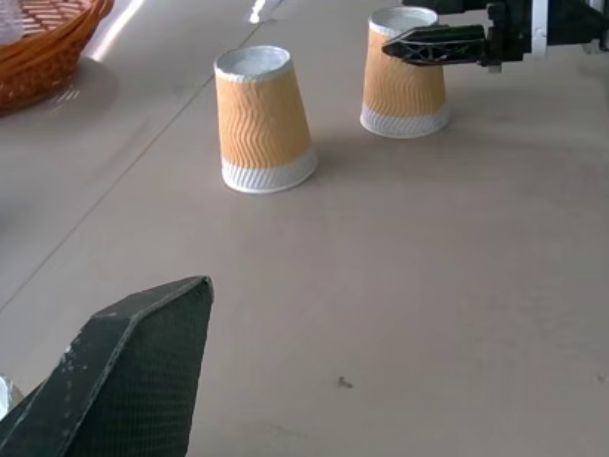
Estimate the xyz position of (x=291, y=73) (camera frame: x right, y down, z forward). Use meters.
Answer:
(-0.008, -0.100, 0.392)

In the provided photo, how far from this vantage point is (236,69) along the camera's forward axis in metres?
0.393

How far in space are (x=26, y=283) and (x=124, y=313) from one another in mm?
330

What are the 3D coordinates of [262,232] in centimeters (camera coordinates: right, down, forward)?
(-2.6, 0.3, 38.4)

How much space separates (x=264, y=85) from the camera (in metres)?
0.378

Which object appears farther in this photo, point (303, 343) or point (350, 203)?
point (350, 203)

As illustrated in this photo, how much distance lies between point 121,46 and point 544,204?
47.3cm

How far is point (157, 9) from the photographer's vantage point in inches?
28.90

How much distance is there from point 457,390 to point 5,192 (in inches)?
14.13

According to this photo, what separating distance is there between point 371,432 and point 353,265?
0.113 metres

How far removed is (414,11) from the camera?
0.440 metres

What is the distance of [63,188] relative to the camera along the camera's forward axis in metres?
0.452

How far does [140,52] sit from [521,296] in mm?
480

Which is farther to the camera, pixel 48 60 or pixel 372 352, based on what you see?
pixel 48 60

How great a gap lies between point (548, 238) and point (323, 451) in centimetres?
19.2

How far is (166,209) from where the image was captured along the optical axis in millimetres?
418

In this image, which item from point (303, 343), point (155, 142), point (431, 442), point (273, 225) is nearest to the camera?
point (431, 442)

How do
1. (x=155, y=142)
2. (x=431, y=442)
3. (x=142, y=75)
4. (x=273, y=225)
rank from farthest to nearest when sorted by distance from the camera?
(x=142, y=75) → (x=155, y=142) → (x=273, y=225) → (x=431, y=442)

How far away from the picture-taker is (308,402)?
277 mm

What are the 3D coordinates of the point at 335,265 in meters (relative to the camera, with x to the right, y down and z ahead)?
(0.019, 0.022, 0.351)

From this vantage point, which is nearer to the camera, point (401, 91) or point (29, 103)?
point (401, 91)

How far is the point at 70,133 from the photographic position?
51.5 centimetres

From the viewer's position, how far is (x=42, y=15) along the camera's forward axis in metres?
0.637
